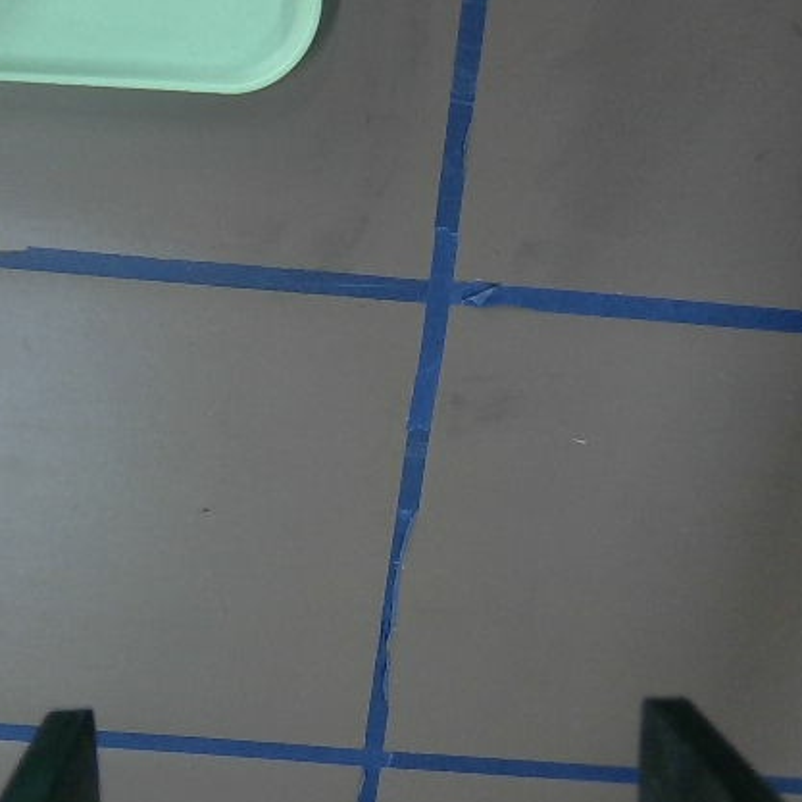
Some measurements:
1. I need the distance between the fingertips and the mint-green tray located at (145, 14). (in centimeters) Leave out the unit.
28.5
